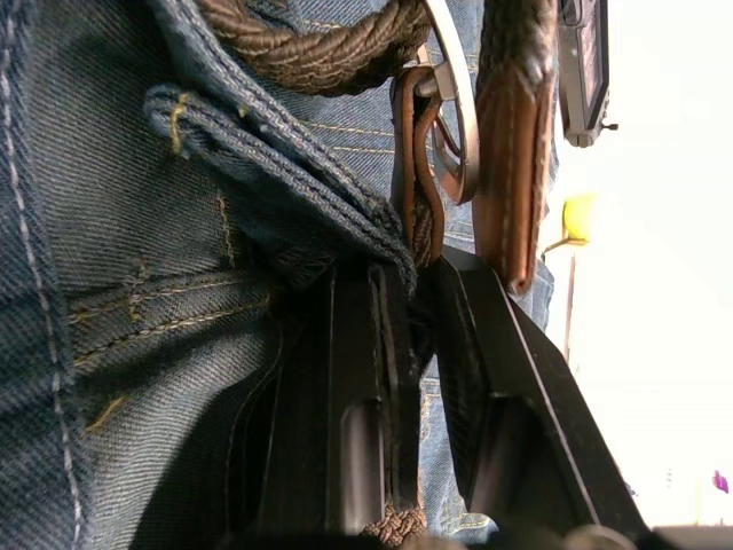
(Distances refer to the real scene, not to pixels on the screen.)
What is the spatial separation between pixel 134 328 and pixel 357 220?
4.4 cm

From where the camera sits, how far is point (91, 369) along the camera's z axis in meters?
0.071

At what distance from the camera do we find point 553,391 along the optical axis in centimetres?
6.1

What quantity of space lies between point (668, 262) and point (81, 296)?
722 millimetres

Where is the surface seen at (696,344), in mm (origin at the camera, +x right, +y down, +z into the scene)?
(451, 102, 614)

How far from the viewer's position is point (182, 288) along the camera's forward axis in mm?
88

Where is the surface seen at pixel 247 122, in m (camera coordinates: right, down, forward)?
(-0.017, -0.021, 0.063)

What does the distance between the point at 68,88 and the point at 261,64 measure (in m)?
0.030

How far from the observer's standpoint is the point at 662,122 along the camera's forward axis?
61.2cm

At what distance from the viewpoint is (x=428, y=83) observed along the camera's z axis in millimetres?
74

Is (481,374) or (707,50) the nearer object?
(481,374)

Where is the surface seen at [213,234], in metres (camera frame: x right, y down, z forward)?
(-0.032, -0.007, 0.094)

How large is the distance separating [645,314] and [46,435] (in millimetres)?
732

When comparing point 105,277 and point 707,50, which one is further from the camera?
point 707,50

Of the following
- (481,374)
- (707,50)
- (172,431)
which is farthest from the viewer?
(707,50)

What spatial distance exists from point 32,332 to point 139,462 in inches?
1.11

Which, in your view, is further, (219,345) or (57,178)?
(219,345)

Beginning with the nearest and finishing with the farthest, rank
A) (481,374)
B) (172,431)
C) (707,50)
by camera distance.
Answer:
(481,374)
(172,431)
(707,50)

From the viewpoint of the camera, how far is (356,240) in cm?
7.5

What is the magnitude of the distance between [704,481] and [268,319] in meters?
0.676

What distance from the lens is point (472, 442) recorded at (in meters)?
0.064

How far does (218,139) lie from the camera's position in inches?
2.46

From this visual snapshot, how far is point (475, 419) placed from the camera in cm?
6.2
